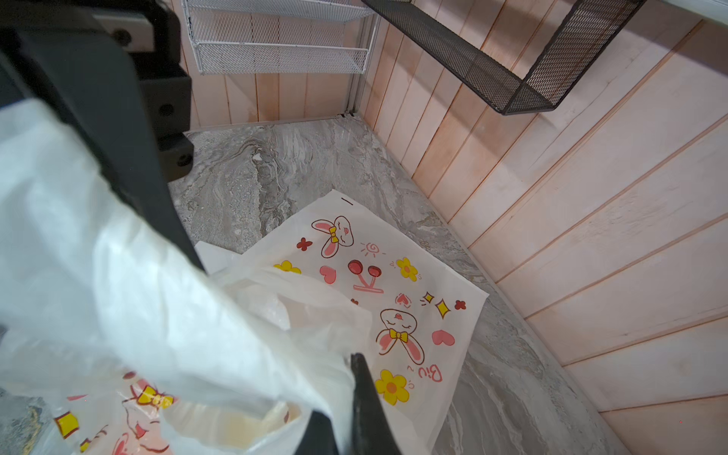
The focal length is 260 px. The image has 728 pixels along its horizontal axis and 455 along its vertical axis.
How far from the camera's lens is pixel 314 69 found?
1.713 ft

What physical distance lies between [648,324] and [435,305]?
0.861 feet

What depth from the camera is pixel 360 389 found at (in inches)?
2.95

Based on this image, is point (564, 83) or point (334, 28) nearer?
point (564, 83)

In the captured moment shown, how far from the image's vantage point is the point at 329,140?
0.613 m

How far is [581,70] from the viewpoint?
0.290 m

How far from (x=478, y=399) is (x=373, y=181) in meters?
0.394

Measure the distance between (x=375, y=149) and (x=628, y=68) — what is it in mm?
426

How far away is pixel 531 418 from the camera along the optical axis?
0.334 meters

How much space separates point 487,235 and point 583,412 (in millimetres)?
271

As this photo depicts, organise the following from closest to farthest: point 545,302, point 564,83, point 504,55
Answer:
point 564,83, point 504,55, point 545,302

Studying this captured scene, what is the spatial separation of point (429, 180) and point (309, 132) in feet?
1.000

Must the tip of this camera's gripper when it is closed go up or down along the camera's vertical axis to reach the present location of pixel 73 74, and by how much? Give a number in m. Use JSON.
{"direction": "up", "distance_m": 0.082}

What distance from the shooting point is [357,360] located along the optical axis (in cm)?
8.7

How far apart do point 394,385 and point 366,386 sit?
28.4cm

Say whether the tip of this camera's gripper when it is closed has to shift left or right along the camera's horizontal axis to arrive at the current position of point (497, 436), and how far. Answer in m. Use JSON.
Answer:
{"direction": "right", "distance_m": 0.184}

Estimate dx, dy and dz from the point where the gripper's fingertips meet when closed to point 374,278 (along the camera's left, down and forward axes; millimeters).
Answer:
(-39, 29, 305)

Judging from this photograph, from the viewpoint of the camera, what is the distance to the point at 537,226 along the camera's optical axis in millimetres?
419

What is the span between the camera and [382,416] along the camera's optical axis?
0.213 ft

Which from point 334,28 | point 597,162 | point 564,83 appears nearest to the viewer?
point 564,83

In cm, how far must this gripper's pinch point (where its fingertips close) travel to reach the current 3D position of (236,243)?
35.5

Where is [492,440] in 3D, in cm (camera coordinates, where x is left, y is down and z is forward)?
(-17.6, 24.7, 31.2)

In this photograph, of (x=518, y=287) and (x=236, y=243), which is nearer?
(x=236, y=243)

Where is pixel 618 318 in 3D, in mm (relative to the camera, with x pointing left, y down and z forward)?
(-376, 122, 354)

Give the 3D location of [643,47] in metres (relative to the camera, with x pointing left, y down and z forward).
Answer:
(-0.324, -0.181, 0.279)

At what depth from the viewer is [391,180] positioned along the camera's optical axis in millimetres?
574
